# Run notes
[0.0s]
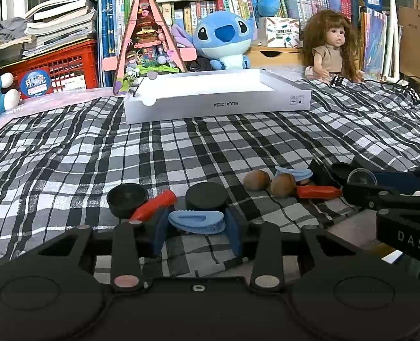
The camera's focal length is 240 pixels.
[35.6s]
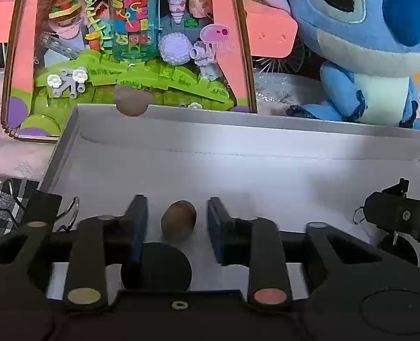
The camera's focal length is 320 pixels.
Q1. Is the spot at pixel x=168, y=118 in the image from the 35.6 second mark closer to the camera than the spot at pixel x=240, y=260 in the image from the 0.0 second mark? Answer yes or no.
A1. No

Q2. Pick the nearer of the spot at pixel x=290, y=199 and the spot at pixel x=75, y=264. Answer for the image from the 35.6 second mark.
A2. spot at pixel x=75, y=264

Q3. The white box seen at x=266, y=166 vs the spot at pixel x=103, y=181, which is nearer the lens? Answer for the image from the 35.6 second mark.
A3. spot at pixel x=103, y=181

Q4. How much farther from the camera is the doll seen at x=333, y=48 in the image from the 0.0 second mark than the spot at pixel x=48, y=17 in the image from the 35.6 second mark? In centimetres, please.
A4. 40.9

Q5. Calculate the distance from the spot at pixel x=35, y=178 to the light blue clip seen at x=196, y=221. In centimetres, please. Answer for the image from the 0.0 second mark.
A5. 17.5

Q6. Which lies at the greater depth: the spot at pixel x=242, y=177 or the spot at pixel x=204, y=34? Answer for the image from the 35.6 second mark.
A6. spot at pixel x=242, y=177

